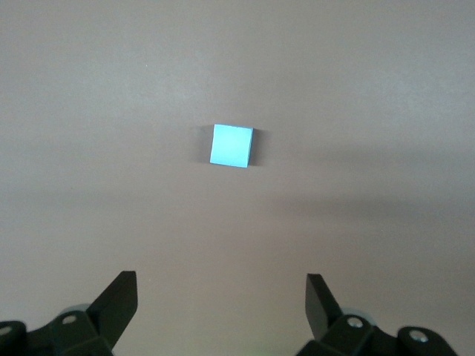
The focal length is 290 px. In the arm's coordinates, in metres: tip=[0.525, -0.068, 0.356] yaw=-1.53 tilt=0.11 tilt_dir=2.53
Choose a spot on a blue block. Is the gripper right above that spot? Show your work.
Blue block: at (231, 140)
Where the gripper would land: (247, 181)
Offset right in the picture ≈ -0.020 m
Offset up in the picture ≈ 0.075 m
Picture right, in the arm's axes = (cos(yaw), sin(yaw)) = (cos(-1.53), sin(-1.53)) = (0.041, -0.999)
Picture up, in the arm's axes = (-sin(yaw), cos(yaw)) = (0.999, 0.041)
Move = offset right × picture right + offset up × picture up = -0.020 × (0.041, -0.999) + 0.075 × (0.999, 0.041) = (0.074, 0.023) m
New position = tip + move = (0.525, -0.068) + (0.074, 0.023) = (0.599, -0.045) m
Length of the move = √(0.074² + 0.023²) = 0.077 m
Lined up (within 0.02 m)? 0.077 ≥ 0.02, so no
